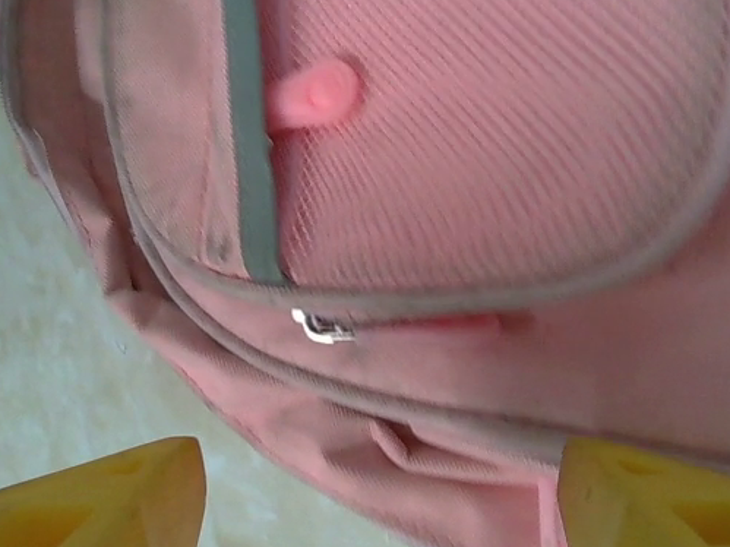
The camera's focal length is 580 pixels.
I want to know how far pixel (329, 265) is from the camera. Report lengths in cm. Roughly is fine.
12 centimetres.

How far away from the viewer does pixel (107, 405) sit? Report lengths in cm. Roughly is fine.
27 centimetres.

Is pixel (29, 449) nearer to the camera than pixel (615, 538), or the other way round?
Pixel (615, 538).

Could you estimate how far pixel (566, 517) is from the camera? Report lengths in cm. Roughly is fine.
9 centimetres.

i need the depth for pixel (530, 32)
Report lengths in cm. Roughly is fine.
10 centimetres.

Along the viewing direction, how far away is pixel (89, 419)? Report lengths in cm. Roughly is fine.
27 centimetres.

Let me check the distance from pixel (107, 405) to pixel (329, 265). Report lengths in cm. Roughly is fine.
19 centimetres.

